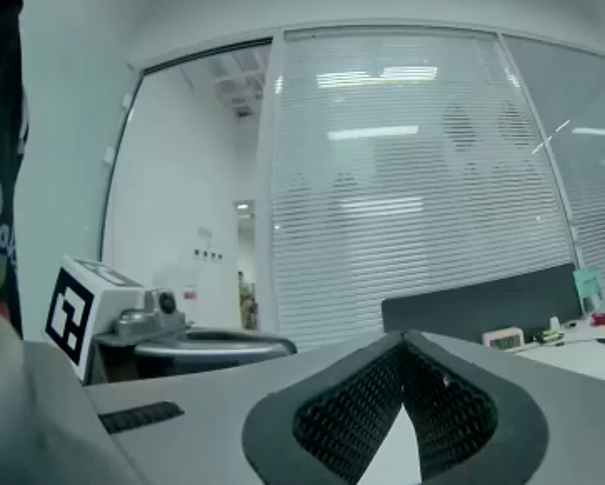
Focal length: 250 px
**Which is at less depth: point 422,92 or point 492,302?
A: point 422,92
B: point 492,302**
B

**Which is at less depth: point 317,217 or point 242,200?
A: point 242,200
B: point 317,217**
B

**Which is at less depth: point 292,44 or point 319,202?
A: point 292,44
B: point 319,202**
B

